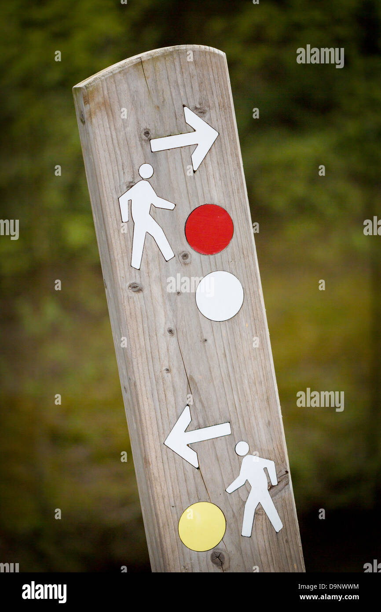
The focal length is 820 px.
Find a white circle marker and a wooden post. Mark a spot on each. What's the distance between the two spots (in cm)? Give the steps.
White circle marker: at (219, 296), depth: about 81.1 cm
Wooden post: at (183, 317), depth: about 80.3 cm
Offset in the image plane: about 4.1 cm
Depth offset = 81.1 - 80.3 = 0.8 cm
Distance = sqrt(offset in the image plane^2 + depth offset^2) = sqrt(4.1^2 + 0.8^2) = 4.2 cm
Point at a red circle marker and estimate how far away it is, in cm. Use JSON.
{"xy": [209, 229], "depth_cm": 80.6}
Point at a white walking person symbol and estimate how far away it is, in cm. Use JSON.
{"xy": [144, 216], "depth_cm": 78.9}
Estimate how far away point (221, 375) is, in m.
0.811
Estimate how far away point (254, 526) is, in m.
0.818
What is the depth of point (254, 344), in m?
0.821
